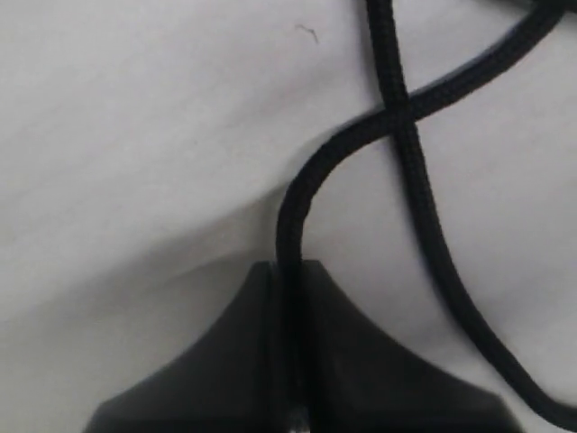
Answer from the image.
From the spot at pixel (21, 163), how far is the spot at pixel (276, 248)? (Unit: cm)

Somewhere around 7.8cm.

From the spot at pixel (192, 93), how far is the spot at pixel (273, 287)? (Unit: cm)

Somewhere around 5.8cm.

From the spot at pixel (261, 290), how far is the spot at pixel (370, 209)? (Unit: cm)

Somewhere around 4.7cm.

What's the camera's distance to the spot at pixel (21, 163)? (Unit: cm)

The spot at pixel (21, 163) sits about 13.0cm away.

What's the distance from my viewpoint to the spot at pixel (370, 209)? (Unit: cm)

13.1cm from the camera.

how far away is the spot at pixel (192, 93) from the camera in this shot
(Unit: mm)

Somewhere near 124mm.

